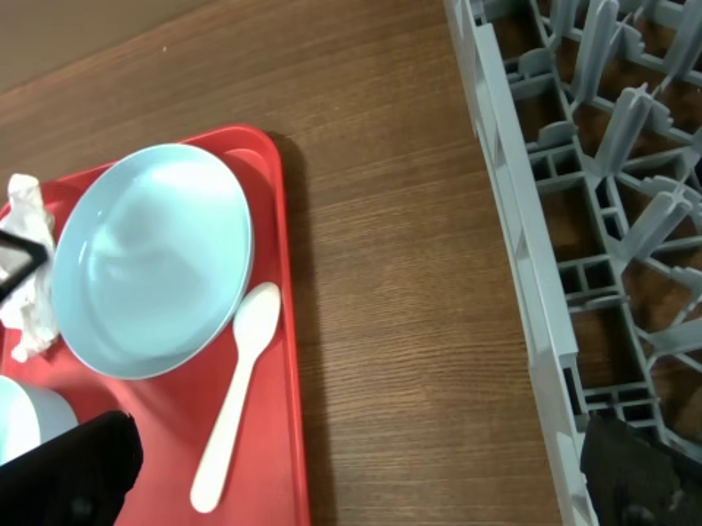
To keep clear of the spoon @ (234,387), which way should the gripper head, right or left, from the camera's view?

right

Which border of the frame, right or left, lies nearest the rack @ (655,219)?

right

